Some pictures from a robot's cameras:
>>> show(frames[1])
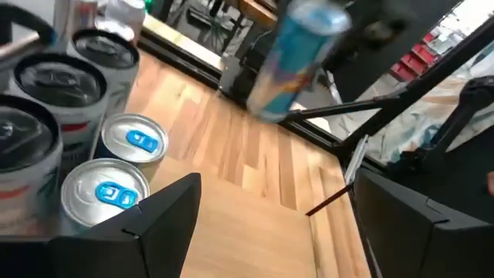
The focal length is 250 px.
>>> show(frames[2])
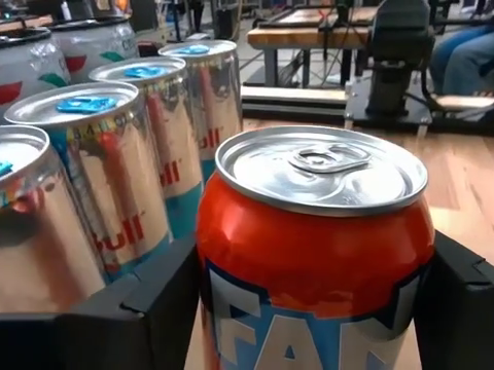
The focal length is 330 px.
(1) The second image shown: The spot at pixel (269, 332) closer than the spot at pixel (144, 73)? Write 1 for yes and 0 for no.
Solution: 1
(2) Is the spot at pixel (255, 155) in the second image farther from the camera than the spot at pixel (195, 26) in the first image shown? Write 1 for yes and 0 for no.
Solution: 0
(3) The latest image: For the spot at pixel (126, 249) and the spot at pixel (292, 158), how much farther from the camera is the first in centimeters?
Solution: 7.1 centimeters
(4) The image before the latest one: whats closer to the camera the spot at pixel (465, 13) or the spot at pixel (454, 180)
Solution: The spot at pixel (454, 180)
